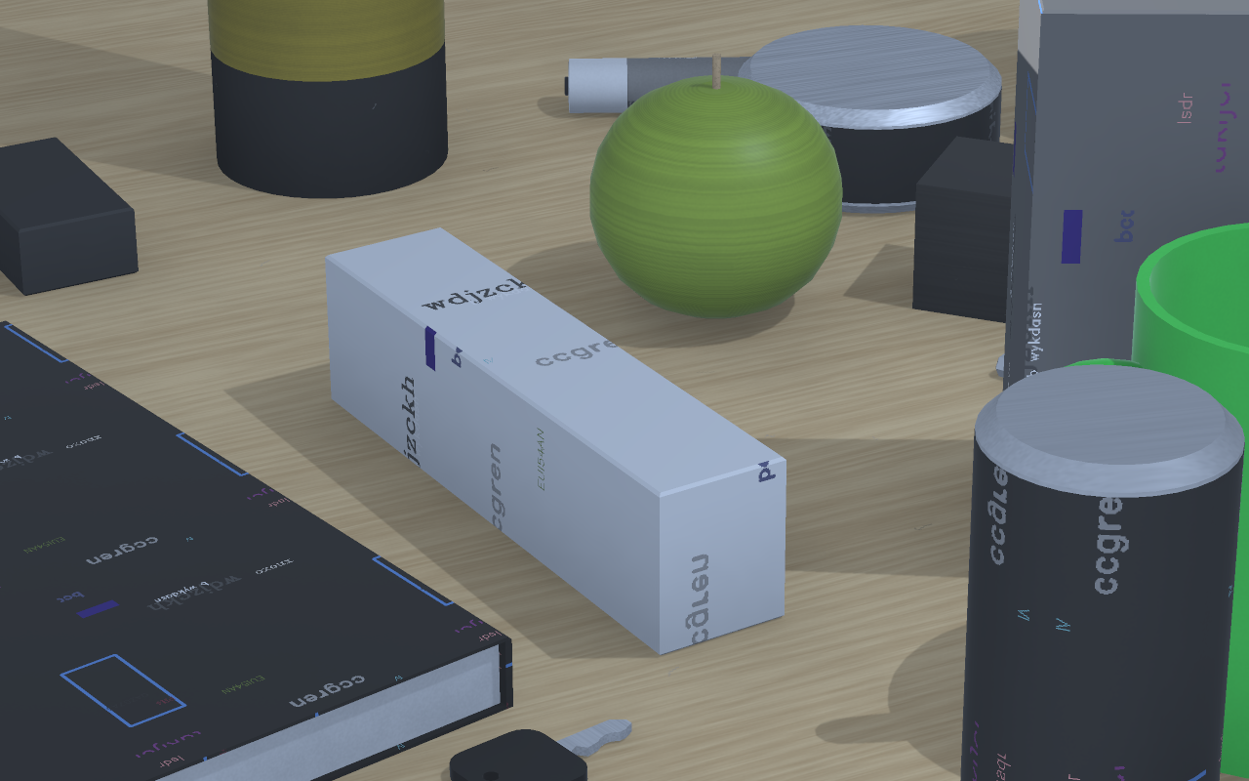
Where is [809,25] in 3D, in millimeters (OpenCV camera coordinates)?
(66, -131, 1312)

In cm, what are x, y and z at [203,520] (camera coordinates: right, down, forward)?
(-10.7, 3.3, 92.9)

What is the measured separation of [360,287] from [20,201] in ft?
0.525

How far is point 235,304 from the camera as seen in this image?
3.600 feet

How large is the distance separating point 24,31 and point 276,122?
18.8 centimetres

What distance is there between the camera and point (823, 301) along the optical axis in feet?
3.598

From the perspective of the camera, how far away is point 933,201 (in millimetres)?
1074

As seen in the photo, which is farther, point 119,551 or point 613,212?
point 613,212

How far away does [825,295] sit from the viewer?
3.611 ft

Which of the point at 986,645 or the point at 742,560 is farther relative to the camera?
the point at 742,560

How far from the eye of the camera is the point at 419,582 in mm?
899

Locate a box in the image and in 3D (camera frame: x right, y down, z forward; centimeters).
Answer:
[560,438], at (-1.6, 1.2, 92.2)

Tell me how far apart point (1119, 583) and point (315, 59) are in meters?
0.502

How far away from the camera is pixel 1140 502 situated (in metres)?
0.701

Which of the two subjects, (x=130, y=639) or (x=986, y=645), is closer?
(x=986, y=645)

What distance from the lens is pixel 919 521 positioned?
0.969 metres

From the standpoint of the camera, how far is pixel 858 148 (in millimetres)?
1143

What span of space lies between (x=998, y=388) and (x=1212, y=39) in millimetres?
190
